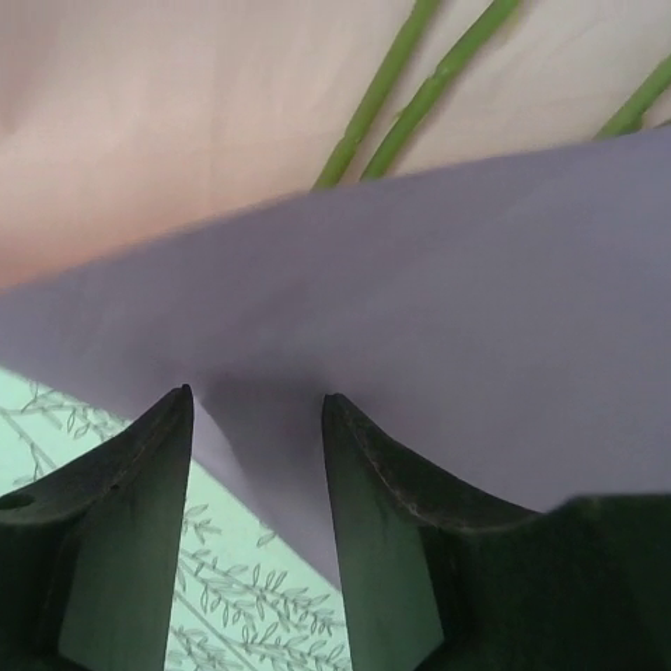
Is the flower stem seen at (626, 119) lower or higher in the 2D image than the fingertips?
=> higher
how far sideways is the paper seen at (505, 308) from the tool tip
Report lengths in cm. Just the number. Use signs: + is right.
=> 6.4
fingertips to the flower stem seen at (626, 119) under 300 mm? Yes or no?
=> yes
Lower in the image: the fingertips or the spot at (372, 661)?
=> the spot at (372, 661)
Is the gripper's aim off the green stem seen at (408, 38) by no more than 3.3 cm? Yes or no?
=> no
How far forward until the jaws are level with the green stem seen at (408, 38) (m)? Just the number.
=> 0.060
